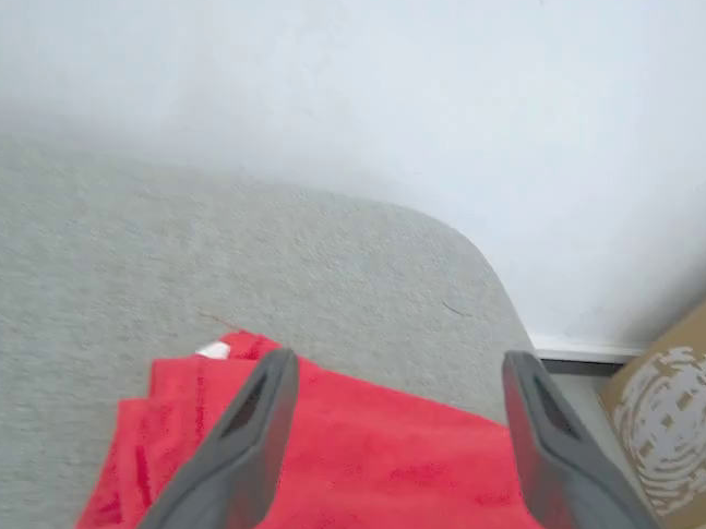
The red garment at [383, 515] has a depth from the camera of 0.19 meters.
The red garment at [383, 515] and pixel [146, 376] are 0.12 meters apart.
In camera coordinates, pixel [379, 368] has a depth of 0.28 meters.
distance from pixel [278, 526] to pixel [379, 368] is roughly 0.11 meters
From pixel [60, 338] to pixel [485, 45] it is 0.37 meters.
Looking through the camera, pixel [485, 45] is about 0.44 meters away.
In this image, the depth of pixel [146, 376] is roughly 0.23 meters.
